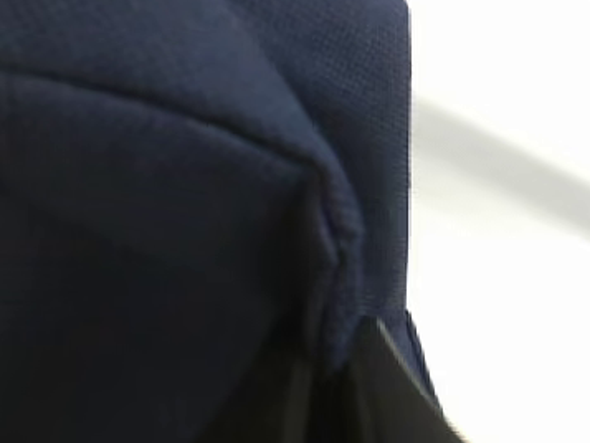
In this image, the depth of the spot at pixel (x=481, y=407) is roughly 14 inches.
Relative to the camera, the spot at pixel (x=532, y=209) sits at a depth of 18 inches.
Measured point to point, the spot at pixel (x=481, y=144) and the spot at pixel (x=481, y=407) are 7 inches apart.
Measured point to point, the spot at pixel (x=508, y=98) and the spot at pixel (x=532, y=209) are 4 inches apart.
The spot at pixel (x=4, y=48) and the spot at pixel (x=303, y=379) sit about 2 inches from each other.
